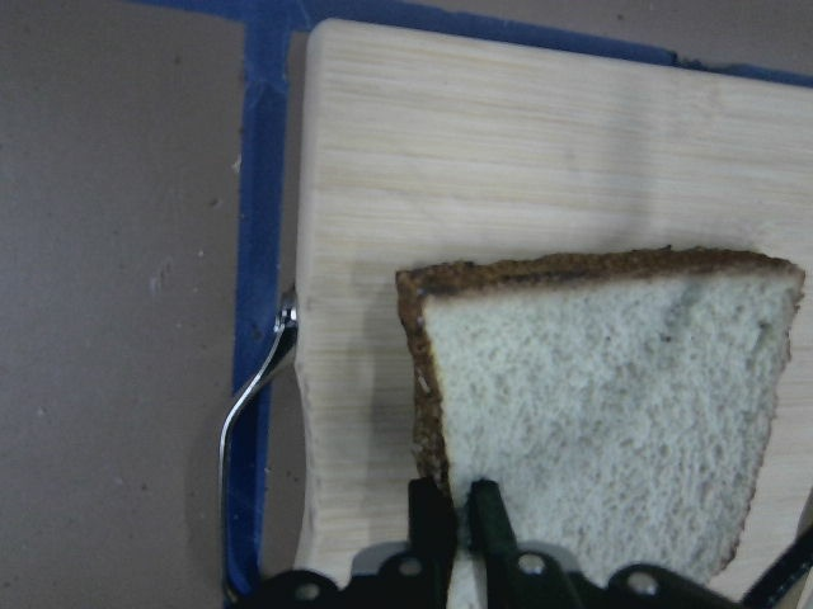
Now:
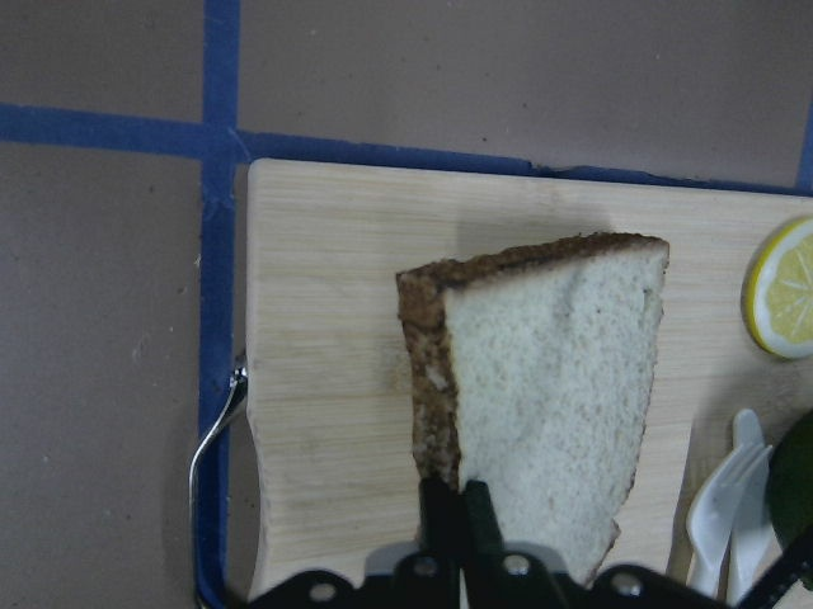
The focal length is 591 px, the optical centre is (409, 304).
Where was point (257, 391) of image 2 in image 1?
[310, 339]
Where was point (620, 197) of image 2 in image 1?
[794, 104]
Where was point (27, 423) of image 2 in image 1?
[17, 366]
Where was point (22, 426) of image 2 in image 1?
[10, 370]
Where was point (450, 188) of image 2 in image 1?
[578, 76]
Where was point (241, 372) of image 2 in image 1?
[290, 313]
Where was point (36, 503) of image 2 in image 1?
[30, 465]
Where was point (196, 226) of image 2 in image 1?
[235, 116]
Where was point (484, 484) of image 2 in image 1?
moved
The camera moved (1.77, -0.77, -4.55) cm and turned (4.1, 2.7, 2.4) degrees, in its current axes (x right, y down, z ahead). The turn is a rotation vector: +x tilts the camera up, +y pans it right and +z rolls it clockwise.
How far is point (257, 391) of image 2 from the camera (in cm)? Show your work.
Same point in image 1: (310, 339)
Lens distortion: small
Without the rotation = (310, 339) rotated by (-4.1, -2.7, -2.4) degrees = (283, 387)
Disparity in x = 283 - 257 = 26 px
Pixels from centre = 283 - 409 = -126 px
Depth = (focal length * move right - pixels from centre * move ahead) / disparity = (591 * 1.77 - (-126) * (-4.55)) / 26 = (1046.07 - 573.3) / 26 = 472.77 / 26 = 18.2 cm
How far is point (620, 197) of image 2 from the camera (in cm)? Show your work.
Same point in image 1: (794, 104)
Lens distortion: small
Without the rotation = (794, 104) rotated by (-4.1, -2.7, -2.4) degrees = (740, 141)
Disparity in x = 740 - 620 = 120 px
Pixels from centre = 740 - 409 = 331 px
Depth = (focal length * move right - pixels from centre * move ahead) / disparity = (591 * 1.77 - 331 * (-4.55)) / 120 = (1046.07 - (-1506.05)) / 120 = 2552.12 / 120 = 21.3 cm
